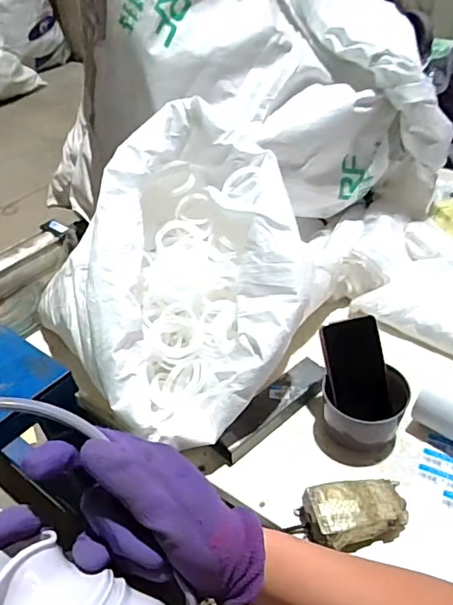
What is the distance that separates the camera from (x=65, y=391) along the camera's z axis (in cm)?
71.5

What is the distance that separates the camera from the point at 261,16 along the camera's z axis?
33.85 inches

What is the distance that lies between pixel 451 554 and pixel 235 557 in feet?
1.315

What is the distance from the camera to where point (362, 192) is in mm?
909

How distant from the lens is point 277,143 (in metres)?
0.830

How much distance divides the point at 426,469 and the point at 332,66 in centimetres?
72.5

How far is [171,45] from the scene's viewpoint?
2.630ft

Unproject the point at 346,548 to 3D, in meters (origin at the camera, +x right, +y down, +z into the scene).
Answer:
(0.138, 0.283, 0.544)

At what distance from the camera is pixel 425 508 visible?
1.909 feet

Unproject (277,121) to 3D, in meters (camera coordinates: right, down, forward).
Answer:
(0.081, -0.281, 0.851)

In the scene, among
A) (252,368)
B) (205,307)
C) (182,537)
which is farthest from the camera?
(205,307)

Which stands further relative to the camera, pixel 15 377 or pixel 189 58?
pixel 189 58

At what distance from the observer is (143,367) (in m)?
0.617

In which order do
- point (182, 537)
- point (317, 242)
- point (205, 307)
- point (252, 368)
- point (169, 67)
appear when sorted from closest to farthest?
1. point (182, 537)
2. point (252, 368)
3. point (205, 307)
4. point (169, 67)
5. point (317, 242)

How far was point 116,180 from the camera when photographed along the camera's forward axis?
652 mm

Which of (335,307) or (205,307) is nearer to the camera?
(205,307)

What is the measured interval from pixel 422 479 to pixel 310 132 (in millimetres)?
548

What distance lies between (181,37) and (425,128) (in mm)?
393

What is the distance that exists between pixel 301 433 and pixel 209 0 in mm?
651

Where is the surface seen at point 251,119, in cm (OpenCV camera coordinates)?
(4.0, -28.3, 84.8)

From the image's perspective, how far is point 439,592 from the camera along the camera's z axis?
327 millimetres

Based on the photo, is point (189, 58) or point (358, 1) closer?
point (189, 58)

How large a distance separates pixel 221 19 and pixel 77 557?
0.796 meters
